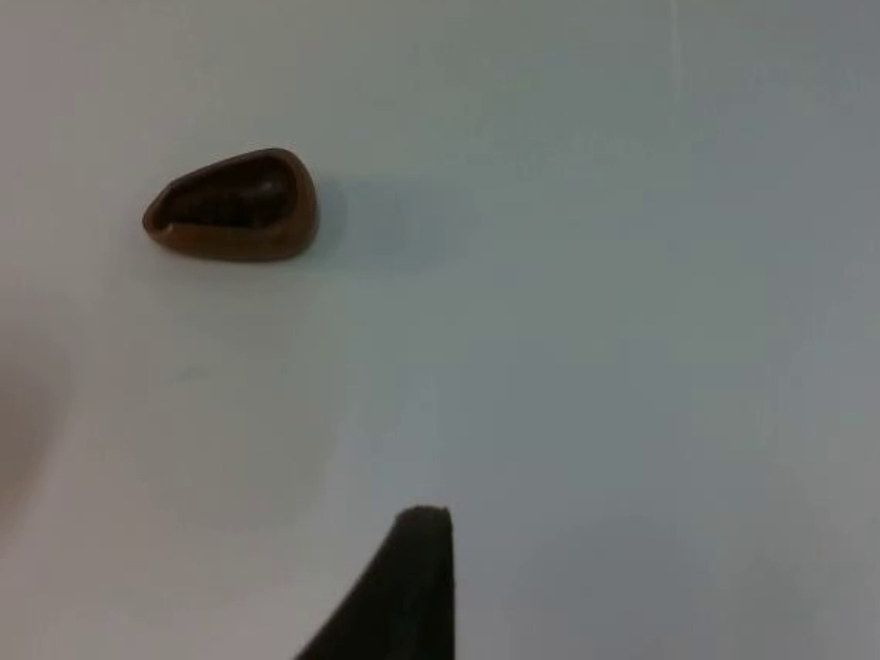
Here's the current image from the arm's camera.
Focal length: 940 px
What's the z-distance of the small brown teardrop-shaped cup seen at [244, 207] from the camera?
[A] 26.5 centimeters
[B] 53.5 centimeters

B

Please, the length of the small brown teardrop-shaped cup seen at [244, 207]?
[A] 14.2 centimeters
[B] 9.0 centimeters
[C] 5.8 centimeters

B

